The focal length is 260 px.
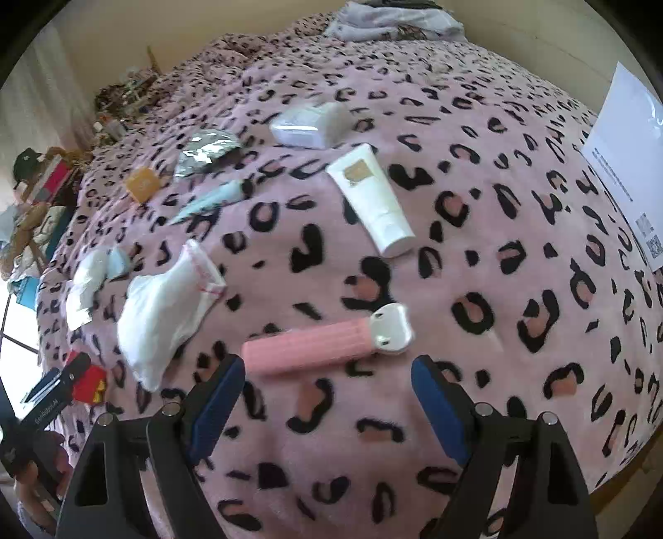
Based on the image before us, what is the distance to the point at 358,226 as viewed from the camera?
7.78 inches

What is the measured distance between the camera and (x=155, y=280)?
0.595 ft

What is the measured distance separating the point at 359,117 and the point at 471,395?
31.8cm

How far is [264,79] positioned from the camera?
0.440m

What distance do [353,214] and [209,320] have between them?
150 mm

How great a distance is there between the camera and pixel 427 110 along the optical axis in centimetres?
25.0

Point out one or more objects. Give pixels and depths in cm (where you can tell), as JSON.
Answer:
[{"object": "tissue pack", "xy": [308, 124], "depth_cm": 23.2}, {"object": "thin teal tube", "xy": [206, 199], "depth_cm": 24.4}, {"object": "foil pouch", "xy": [205, 151], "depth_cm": 27.1}, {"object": "white tube", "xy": [373, 199], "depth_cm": 18.2}, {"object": "white printed sheet", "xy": [625, 162]}]

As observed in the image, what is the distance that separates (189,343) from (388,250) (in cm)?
18.0

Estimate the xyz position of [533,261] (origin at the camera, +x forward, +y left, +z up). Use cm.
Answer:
(15.3, -16.5, 2.0)

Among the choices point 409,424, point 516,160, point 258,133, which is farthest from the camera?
point 258,133

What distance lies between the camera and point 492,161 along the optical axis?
0.193 metres

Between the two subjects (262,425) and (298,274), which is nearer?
(262,425)

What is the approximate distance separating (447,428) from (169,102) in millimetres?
1131

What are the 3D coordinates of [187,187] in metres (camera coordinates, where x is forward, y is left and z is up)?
(0.290, 0.188, 0.133)

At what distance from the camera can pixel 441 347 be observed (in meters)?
0.152

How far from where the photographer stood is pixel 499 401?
0.410 feet

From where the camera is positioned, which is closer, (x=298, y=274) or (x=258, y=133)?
(x=298, y=274)

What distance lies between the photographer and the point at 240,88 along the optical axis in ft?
1.494
